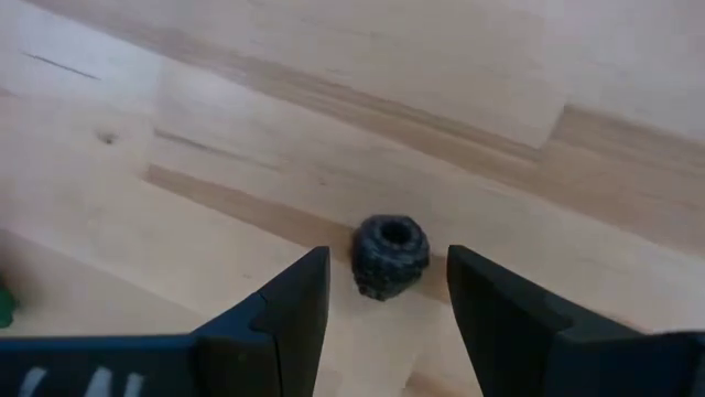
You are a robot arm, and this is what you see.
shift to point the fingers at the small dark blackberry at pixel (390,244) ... left 0.1 cm / up 0.7 cm
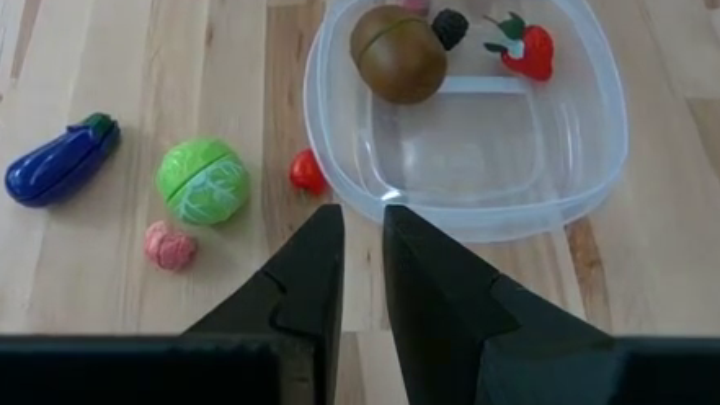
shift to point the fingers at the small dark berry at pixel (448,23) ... right 6.9 cm / up 0.9 cm
